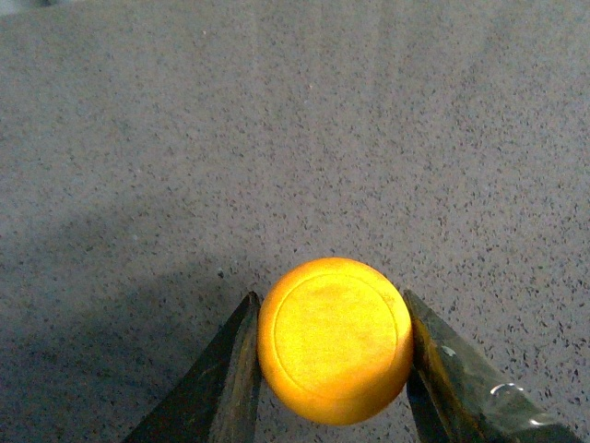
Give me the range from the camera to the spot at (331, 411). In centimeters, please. about 7.8 cm
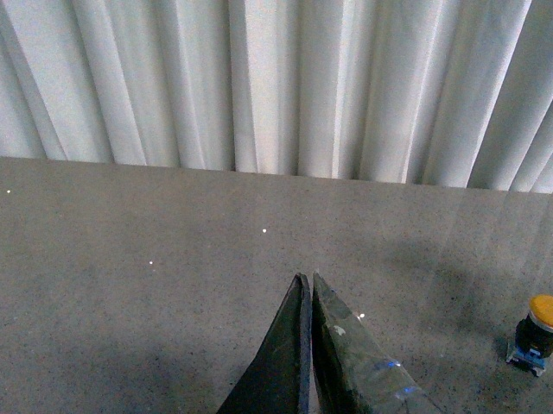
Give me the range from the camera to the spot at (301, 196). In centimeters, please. about 64.7 cm
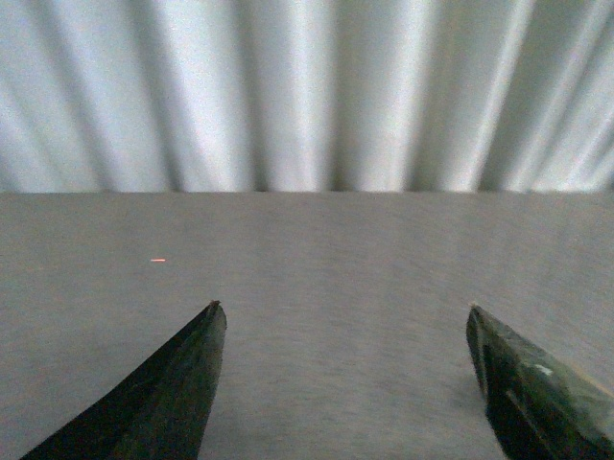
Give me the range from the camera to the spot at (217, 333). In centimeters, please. about 9.2 cm
